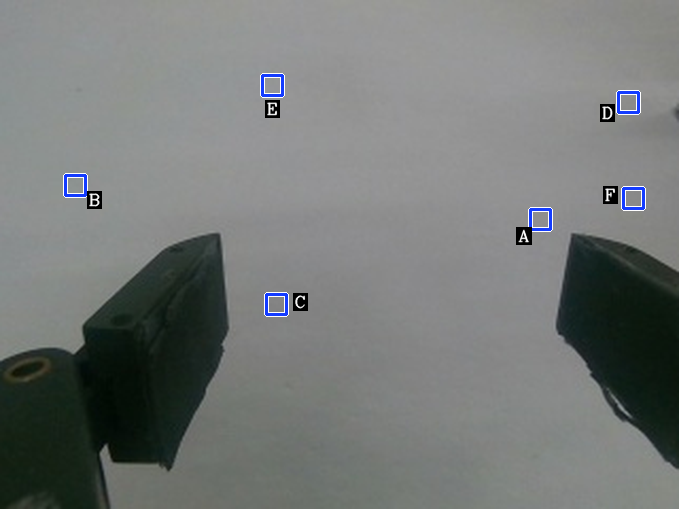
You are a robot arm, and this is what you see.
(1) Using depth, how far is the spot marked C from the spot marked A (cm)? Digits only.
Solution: 11.2
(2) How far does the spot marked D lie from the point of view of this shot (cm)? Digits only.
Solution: 24.5
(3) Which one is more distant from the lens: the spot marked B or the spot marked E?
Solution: spot marked E
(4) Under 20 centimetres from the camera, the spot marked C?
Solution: yes
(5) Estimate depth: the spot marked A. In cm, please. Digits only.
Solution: 18.7
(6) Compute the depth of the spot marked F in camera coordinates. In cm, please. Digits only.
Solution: 20.0
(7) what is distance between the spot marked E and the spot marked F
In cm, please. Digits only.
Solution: 17.4
